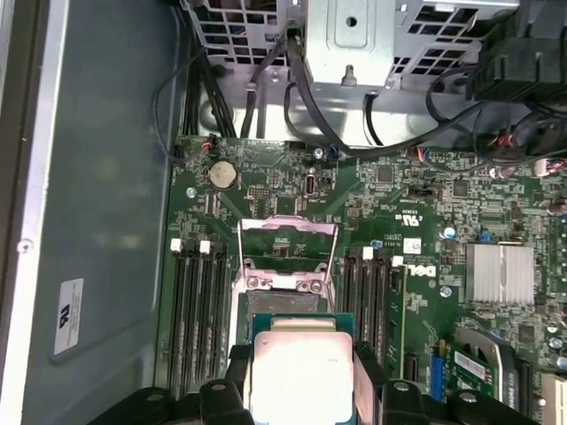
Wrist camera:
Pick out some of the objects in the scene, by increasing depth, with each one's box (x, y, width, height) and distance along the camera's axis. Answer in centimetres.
black plastic connector: [472, 0, 95, 102], 19.7 cm
black cable: [288, 38, 197, 121], 20.3 cm
black cable: [151, 50, 52, 114], 22.9 cm
silver heatsink: [465, 244, 69, 61], 25.1 cm
black memory slot: [168, 255, 17, 138], 25.3 cm
black memory slot: [196, 253, 17, 128], 25.5 cm
black memory slot: [355, 258, 15, 83], 25.5 cm
metal CPU socket bracket: [229, 215, 109, 131], 25.6 cm
black memory slot: [373, 259, 17, 107], 25.6 cm
black memory slot: [182, 251, 17, 145], 25.8 cm
black memory slot: [341, 256, 15, 56], 25.8 cm
black cable: [425, 66, 51, 69], 25.9 cm
black memory slot: [209, 252, 18, 126], 26.0 cm
green motherboard: [155, 138, 412, 259], 26.4 cm
black cable: [363, 95, 21, 51], 27.9 cm
black cable: [240, 37, 45, 101], 28.7 cm

